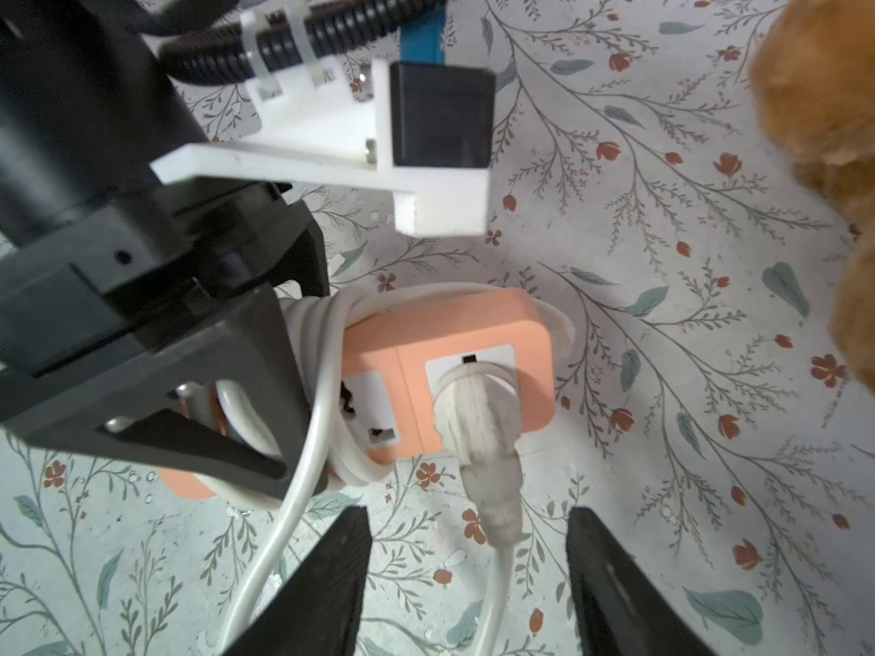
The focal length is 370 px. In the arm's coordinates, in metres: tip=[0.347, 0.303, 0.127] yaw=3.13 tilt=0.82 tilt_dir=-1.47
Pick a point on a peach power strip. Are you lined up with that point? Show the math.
Peach power strip: pixel (407, 345)
Where the gripper would land, going straight down: (479, 516)
Error right in the image: about -0.024 m
Error up in the image: about 0.052 m
Image right, in the arm's axes = (cos(yaw), sin(yaw)) = (cos(3.13), sin(3.13)) = (-1.000, 0.012)
Image up, in the arm's axes = (-sin(yaw), cos(yaw)) = (-0.012, -1.000)
Move = error right * image right + error up * image up = -0.024 * (-1.000, 0.012) + 0.052 * (-0.012, -1.000) = (0.023, -0.052) m
Goal = tip + move = (0.347, 0.303) + (0.023, -0.052) = (0.370, 0.251) m
Distance to move = sqrt(0.023^2 + (-0.052)^2) = 0.057 m
Lined up (within 0.02 m)? 0.057 >= 0.02, so no
